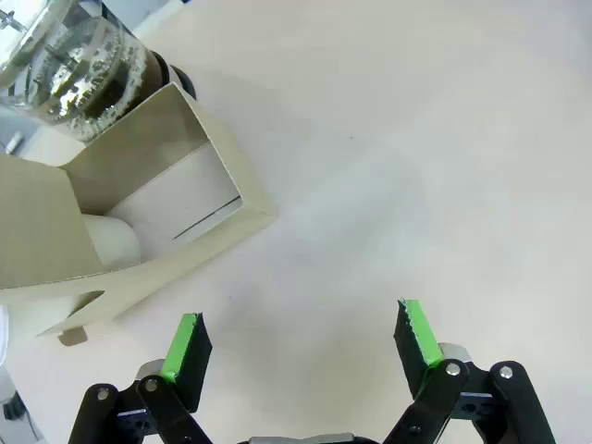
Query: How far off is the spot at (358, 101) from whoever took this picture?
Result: 0.242 metres
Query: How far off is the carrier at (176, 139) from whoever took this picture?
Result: 0.229 metres
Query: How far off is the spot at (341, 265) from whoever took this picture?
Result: 0.235 metres
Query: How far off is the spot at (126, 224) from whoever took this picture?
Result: 0.256 metres
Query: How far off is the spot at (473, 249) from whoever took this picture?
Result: 0.222 metres
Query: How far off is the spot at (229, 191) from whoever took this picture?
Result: 0.250 metres
